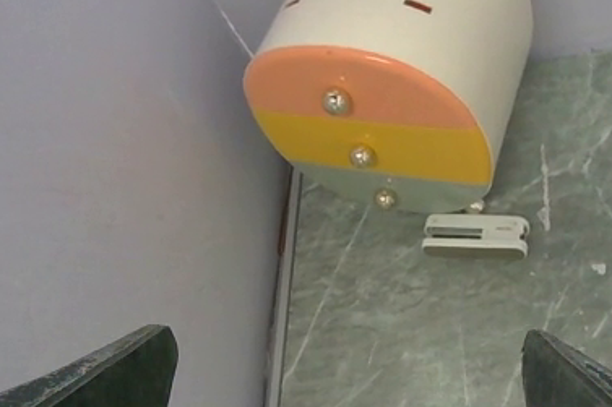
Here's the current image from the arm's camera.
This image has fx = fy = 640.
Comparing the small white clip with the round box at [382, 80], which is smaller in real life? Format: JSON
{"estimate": "small white clip"}

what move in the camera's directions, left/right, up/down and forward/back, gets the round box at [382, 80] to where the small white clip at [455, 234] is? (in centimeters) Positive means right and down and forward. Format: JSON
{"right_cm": 7.6, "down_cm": 11.1, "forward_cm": 15.4}

